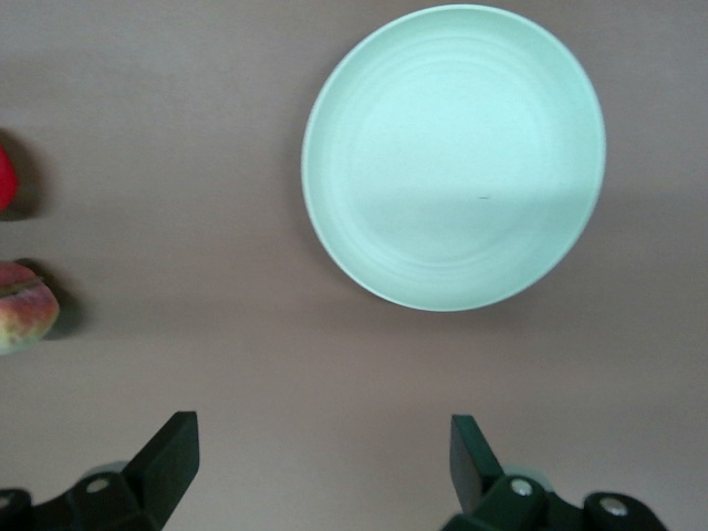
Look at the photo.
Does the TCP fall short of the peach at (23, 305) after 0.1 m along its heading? yes
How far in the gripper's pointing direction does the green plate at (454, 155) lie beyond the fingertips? 0.19 m
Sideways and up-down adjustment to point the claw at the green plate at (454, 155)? right 0.09 m / up 0.13 m
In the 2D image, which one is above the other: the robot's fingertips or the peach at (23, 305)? the peach at (23, 305)
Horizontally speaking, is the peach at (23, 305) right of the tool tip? no
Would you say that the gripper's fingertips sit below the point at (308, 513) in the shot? no
